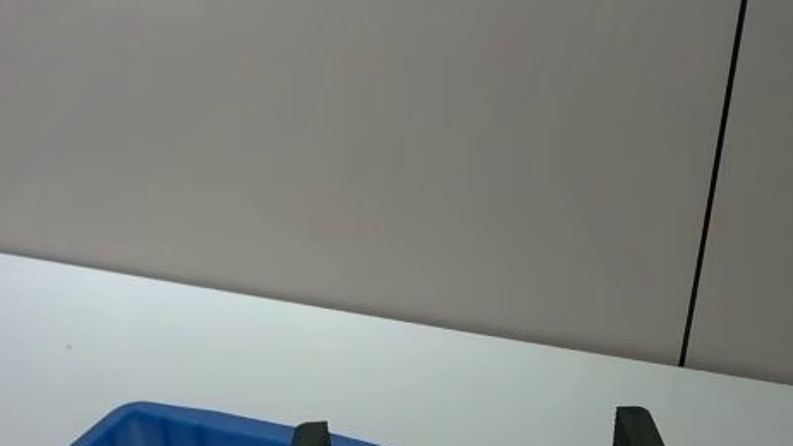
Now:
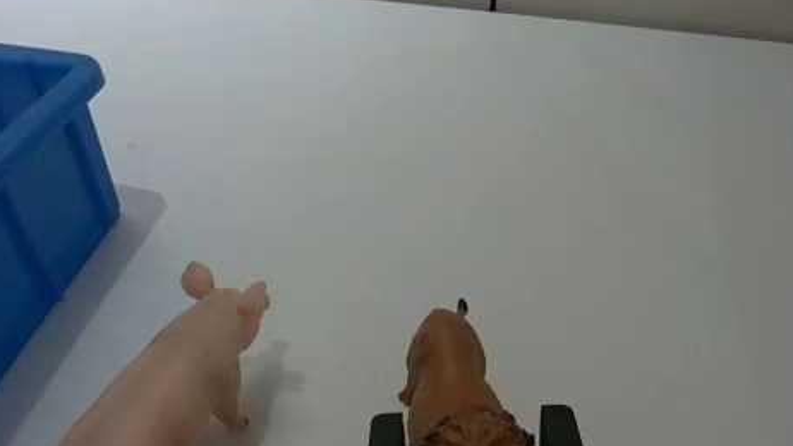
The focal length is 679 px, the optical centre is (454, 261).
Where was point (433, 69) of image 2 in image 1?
hidden
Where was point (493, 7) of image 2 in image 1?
[683, 361]
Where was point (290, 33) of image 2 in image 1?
[513, 383]
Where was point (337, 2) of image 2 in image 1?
[548, 351]
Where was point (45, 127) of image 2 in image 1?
out of view
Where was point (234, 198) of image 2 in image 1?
out of view
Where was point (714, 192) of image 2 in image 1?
out of view
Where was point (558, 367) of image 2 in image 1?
out of view
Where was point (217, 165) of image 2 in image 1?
out of view
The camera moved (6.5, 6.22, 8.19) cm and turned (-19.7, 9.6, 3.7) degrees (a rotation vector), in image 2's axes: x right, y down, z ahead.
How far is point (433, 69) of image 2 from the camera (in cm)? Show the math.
Match in image 1: hidden, so can't triangulate
Depth ≈ 42.0 cm
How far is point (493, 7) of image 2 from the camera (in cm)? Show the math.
Match in image 1: (683, 361)
Lens distortion: small
Corrected for the turn = (683, 361) rotated by (19.7, -9.6, -3.7) degrees = (561, 114)
Parallax in y = 114 − 7 = 107 px
Pixels from centre = 114 − 261 = -147 px
Depth = (focal length × move down − pixels from centre × move ahead) ÷ parallax = (679 × 6.22 − (-147) × 8.19) ÷ 107 = (4223.38 − (-1203.93)) ÷ 107 = 5427.31 ÷ 107 = 50.7 cm
